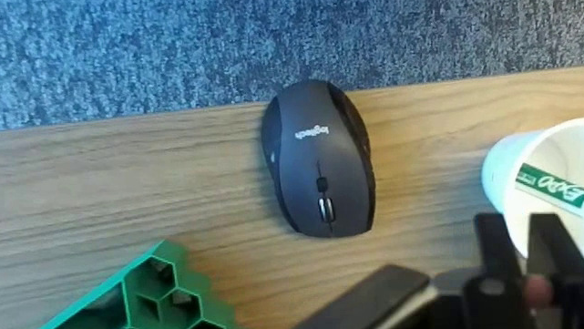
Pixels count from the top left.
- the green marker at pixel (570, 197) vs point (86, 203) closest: the green marker at pixel (570, 197)
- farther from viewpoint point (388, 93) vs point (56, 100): point (56, 100)
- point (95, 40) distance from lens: 120 cm
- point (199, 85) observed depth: 119 cm
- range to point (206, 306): 44 cm
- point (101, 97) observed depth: 121 cm
